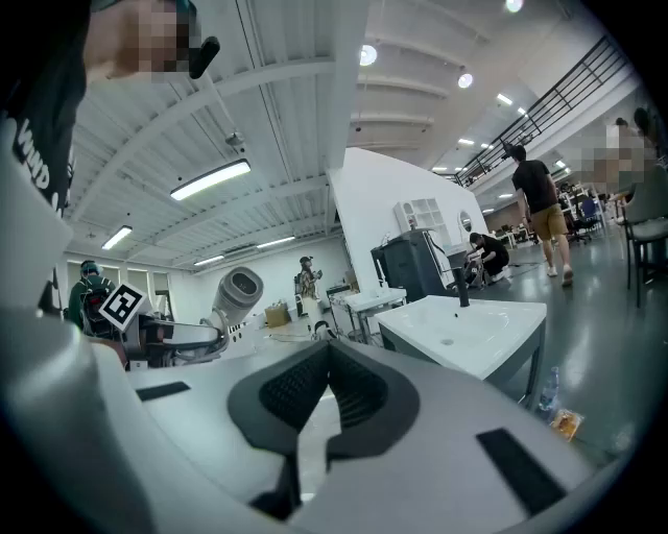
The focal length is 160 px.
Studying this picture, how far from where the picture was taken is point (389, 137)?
5643mm

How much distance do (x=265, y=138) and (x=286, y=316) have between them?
488.6 centimetres

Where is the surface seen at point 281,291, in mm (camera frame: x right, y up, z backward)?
(-1706, -968, -5099)

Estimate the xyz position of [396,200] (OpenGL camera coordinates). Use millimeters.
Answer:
(1390, 1351, -3189)

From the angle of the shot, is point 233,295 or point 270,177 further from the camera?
point 270,177

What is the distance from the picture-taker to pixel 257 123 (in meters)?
1.329

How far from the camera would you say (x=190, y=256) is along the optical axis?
3.974m

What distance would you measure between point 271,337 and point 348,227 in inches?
131.54

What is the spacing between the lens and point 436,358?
0.348 meters

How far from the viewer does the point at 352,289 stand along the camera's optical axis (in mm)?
2508

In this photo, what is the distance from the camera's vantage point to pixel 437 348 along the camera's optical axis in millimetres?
379

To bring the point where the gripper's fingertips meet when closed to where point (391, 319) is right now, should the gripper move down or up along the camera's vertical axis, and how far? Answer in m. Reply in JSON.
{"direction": "down", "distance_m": 0.269}

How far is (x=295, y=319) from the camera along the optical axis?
5.149 metres

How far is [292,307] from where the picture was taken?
5.169 meters

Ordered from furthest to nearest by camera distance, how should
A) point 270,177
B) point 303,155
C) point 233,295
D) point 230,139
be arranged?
point 270,177 → point 303,155 → point 230,139 → point 233,295

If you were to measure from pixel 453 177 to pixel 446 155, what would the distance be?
1.650 meters

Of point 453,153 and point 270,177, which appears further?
point 453,153

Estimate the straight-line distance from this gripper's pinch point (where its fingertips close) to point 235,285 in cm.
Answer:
19.2

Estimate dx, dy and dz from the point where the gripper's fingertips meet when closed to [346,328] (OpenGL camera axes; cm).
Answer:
(20.0, -87.7, -203.8)

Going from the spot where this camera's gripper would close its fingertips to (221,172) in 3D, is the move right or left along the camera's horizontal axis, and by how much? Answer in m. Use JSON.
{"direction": "left", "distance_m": 1.295}

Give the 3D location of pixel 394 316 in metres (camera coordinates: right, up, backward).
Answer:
(0.359, -0.315, -0.862)

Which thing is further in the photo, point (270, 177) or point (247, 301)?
point (270, 177)

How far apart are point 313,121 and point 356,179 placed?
179.5 centimetres

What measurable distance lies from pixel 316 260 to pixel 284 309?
1.982 meters

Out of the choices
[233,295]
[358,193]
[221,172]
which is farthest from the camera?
[358,193]

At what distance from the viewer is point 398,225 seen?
10.175 feet

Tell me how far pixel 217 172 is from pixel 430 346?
2.353 metres
